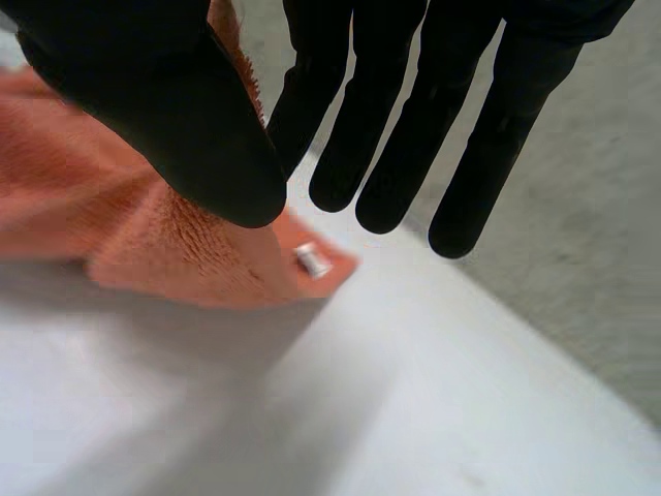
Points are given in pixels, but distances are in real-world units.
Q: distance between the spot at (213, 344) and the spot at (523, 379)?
350 millimetres
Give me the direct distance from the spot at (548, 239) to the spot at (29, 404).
605 millimetres
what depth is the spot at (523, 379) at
438 millimetres
